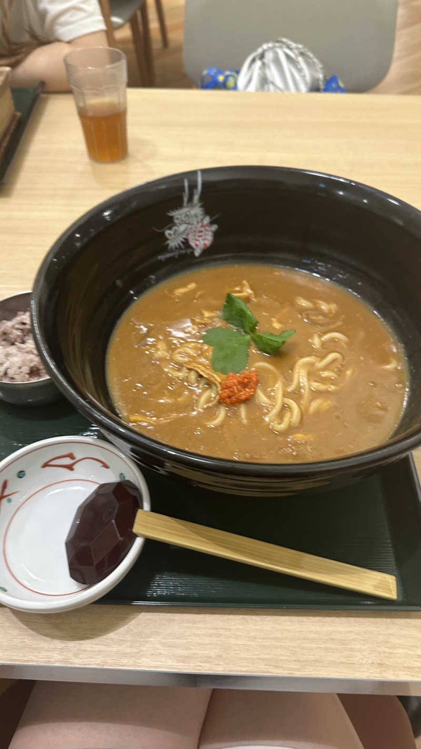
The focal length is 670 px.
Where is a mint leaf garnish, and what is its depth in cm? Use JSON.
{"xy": [238, 340], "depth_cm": 46.6}
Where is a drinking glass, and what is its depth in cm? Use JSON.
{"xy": [100, 99], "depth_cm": 63.7}
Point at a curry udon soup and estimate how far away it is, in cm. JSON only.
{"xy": [275, 388], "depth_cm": 44.5}
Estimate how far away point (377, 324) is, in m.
0.491
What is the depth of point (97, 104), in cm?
63.7
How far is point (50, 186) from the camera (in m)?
0.633
